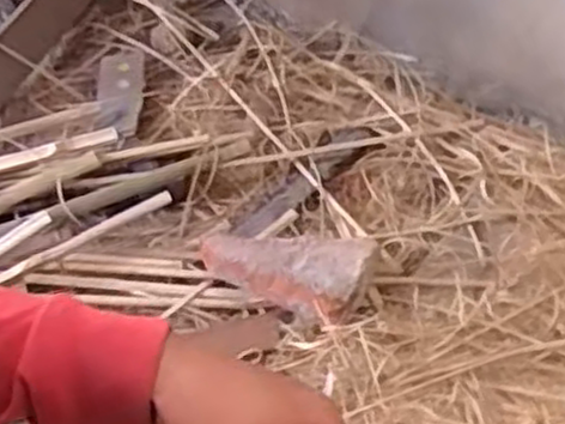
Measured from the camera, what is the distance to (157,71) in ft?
4.013

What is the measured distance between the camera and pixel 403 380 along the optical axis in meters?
0.903

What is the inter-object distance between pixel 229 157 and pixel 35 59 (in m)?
0.368

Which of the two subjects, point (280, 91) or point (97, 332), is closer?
point (97, 332)

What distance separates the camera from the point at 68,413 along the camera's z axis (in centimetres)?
44.2

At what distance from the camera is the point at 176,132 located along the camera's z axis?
1.167 metres

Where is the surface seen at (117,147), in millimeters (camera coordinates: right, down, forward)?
(-203, -79, 1112)

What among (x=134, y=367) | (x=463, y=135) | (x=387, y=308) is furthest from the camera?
(x=463, y=135)

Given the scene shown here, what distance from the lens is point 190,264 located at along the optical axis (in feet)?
3.339

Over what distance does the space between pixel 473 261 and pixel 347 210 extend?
186 mm

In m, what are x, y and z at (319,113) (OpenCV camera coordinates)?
(0.047, -0.125, 1.148)

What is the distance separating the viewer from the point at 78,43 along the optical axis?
1279 mm

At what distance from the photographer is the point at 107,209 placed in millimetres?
1050

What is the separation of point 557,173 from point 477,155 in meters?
0.095

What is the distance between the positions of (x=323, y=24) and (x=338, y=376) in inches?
20.34

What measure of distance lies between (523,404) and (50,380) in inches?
23.57

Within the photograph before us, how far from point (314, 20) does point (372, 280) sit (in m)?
0.409

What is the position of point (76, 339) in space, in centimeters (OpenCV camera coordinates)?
(-9.9, 6.1, 42.7)

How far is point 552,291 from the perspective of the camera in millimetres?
955

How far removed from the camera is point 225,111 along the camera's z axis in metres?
1.161

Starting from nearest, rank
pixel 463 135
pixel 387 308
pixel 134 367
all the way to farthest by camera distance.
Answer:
pixel 134 367 → pixel 387 308 → pixel 463 135

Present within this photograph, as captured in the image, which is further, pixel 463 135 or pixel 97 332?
pixel 463 135
